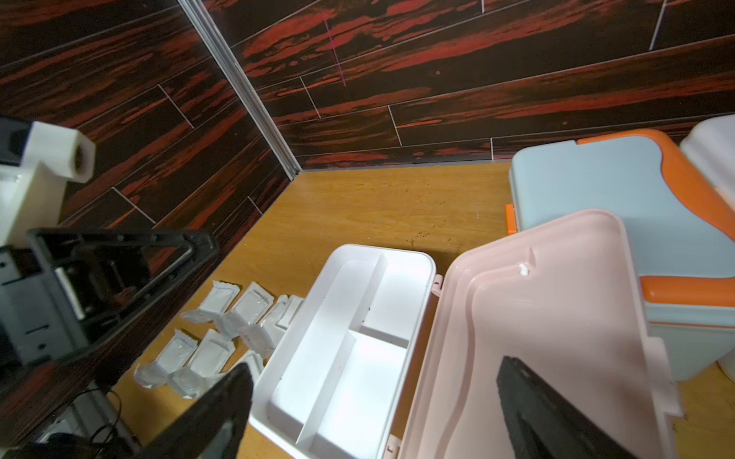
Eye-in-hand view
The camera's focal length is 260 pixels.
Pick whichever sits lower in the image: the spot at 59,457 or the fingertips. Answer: the spot at 59,457
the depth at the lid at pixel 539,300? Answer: 8.2 in
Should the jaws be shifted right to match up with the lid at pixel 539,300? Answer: yes
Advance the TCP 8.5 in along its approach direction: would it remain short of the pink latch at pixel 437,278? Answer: no
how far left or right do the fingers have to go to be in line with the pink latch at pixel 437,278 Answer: 2.8 in right
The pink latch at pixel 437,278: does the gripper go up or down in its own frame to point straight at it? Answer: down
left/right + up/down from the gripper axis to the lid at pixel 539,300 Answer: 5.3 in right, then 2.1 in down
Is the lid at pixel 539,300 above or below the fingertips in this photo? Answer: above
